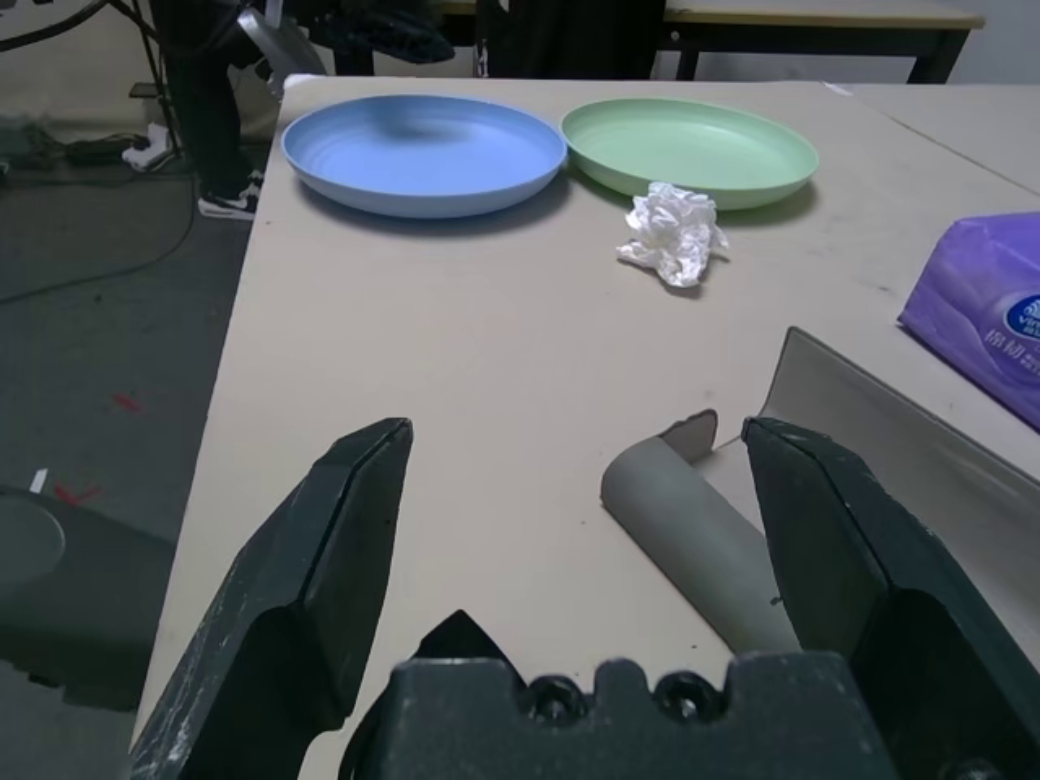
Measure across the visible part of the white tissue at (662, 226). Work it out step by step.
Physical size: about 4.9 cm
Edges: (631, 211), (711, 252)
Size in the image = sqrt((711 - 631)^2 + (252 - 211)^2) = 90 px
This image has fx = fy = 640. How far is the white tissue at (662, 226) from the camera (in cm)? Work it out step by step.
Distance = focal length * physical size / size in the image = 640 * 4.9 / 90 = 34.8 cm
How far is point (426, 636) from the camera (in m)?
0.179
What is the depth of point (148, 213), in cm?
198.5
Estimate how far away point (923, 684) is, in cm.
7.4
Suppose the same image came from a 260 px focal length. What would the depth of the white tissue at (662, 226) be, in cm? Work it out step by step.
Distance = focal length * physical size / size in the image = 260 * 4.9 / 90 = 14.2 cm
